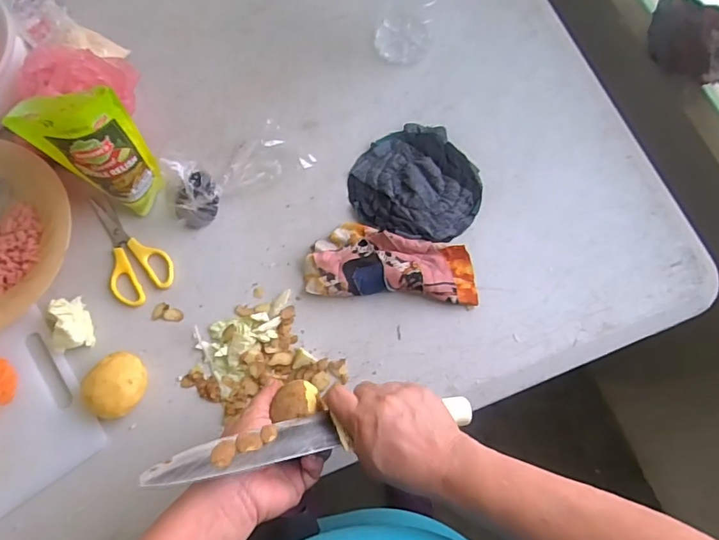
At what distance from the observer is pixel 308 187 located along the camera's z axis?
0.572 meters

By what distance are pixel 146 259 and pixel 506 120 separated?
1.465ft

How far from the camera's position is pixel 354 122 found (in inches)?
23.27

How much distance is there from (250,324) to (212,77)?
1.052 feet

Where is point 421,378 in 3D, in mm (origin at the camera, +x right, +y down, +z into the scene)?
(65, 114, 512)

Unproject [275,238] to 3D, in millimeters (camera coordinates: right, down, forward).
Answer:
(-96, -36, 557)

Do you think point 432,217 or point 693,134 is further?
point 693,134

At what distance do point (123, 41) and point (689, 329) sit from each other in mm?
937

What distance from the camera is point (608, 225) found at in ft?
1.772

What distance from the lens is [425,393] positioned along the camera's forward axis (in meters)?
0.388

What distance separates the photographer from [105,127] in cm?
45.2

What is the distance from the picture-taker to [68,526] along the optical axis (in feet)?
1.534

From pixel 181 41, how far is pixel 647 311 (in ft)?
2.077

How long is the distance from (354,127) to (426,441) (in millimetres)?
380

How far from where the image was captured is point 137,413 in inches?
19.82

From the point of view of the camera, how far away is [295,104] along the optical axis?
23.71 inches

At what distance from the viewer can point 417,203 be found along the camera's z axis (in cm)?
55.0

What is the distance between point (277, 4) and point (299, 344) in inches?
17.23

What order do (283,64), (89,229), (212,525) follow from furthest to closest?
(283,64)
(89,229)
(212,525)

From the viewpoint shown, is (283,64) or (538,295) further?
(283,64)

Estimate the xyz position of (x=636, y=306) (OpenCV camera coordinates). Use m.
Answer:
(0.292, 0.038, 0.515)

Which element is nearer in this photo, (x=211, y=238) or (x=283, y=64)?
(x=211, y=238)

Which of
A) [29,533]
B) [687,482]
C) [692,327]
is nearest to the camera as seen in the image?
[29,533]
